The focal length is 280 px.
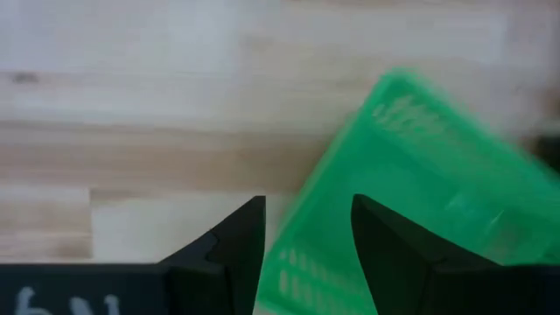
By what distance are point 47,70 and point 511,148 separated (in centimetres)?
30.1

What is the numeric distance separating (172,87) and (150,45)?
0.086 ft

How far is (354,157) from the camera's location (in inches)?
7.38

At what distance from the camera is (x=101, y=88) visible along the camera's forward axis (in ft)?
0.538

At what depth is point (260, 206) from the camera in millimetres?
91

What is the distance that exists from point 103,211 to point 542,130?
0.301 metres

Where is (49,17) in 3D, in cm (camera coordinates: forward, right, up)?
(15.6, -12.9, 7.8)

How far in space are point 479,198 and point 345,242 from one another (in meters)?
0.101

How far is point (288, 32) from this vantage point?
0.562 ft

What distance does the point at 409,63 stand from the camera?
0.183 m

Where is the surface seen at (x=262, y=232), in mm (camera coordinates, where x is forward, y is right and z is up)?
(88, -6, -23)

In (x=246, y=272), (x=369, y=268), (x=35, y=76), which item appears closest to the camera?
(x=246, y=272)

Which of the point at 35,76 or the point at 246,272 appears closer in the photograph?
the point at 246,272

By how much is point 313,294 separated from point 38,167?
0.610 feet

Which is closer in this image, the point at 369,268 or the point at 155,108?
the point at 369,268

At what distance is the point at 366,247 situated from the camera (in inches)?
3.64

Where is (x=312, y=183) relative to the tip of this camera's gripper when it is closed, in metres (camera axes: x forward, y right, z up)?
(0.063, 0.008, 0.004)

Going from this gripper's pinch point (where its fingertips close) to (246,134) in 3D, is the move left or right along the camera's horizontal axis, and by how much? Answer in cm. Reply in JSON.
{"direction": "left", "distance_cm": 3.3}

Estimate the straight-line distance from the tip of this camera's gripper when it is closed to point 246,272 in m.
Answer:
0.045

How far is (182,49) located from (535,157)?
0.253m

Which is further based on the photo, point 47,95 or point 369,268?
point 47,95

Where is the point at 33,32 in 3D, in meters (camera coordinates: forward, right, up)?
(0.156, -0.138, 0.070)

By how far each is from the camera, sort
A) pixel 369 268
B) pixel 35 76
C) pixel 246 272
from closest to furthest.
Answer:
pixel 246 272
pixel 369 268
pixel 35 76

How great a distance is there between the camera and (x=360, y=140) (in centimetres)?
18.5

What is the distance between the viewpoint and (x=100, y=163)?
17.0cm

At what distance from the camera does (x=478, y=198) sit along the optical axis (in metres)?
0.199

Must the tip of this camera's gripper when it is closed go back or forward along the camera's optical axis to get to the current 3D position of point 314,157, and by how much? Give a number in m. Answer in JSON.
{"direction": "forward", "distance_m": 0.075}
